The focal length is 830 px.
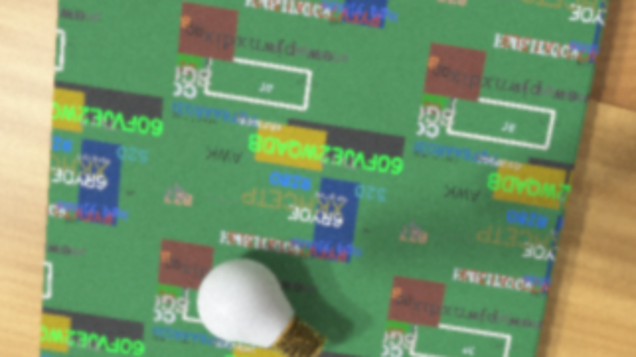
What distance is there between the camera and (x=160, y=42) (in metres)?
0.23

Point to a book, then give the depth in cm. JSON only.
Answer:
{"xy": [320, 170], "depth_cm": 23.4}

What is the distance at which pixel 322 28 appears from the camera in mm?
224

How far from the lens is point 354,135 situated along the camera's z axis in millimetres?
230

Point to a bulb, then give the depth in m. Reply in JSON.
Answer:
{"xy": [255, 312], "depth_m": 0.224}

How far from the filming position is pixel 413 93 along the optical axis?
0.23 metres

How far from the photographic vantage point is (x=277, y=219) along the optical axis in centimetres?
23.9

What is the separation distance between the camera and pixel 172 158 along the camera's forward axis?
0.24 meters

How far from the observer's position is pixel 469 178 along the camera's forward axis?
0.23m

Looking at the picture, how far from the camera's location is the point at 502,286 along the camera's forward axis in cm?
23.4
